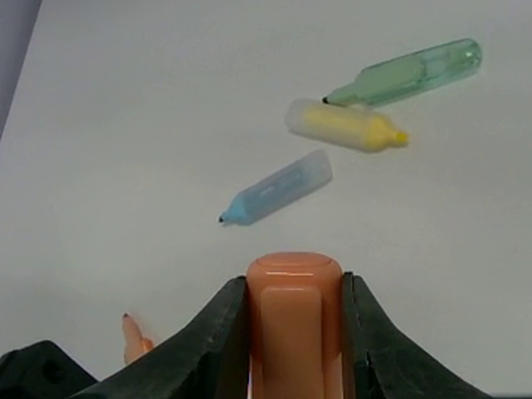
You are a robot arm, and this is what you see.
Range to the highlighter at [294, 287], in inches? It's about 5.3 inches away.
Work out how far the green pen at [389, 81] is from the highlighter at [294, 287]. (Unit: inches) My estimate is 11.1 inches.
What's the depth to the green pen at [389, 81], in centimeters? Maybe 39.2 centimeters.
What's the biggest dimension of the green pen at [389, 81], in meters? I make the green pen at [389, 81] about 0.115 meters.
